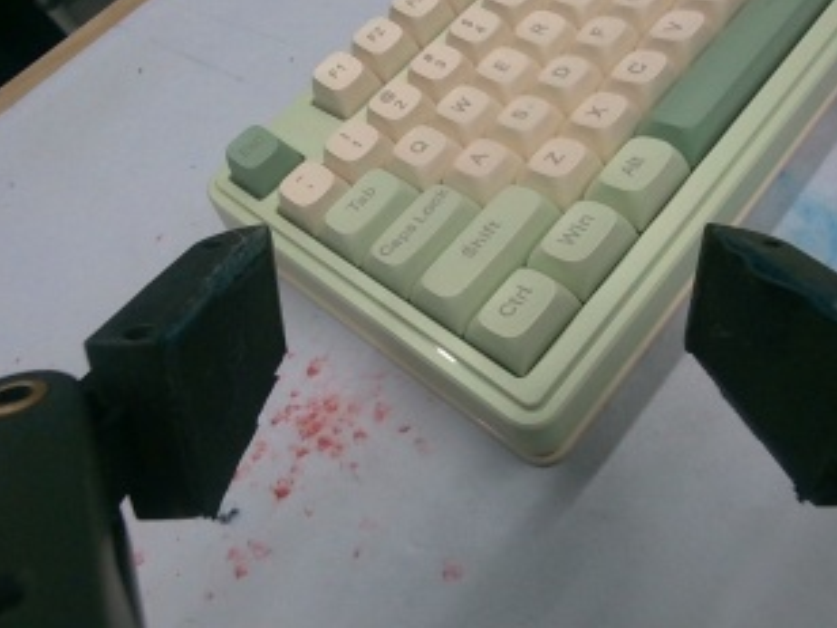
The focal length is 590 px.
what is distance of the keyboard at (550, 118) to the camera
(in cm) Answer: 16.3
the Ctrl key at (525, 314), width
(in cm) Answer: 1.7
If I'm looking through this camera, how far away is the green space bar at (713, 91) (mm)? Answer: 152
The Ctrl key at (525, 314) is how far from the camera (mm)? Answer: 131
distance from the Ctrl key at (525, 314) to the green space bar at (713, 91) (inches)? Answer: 3.1
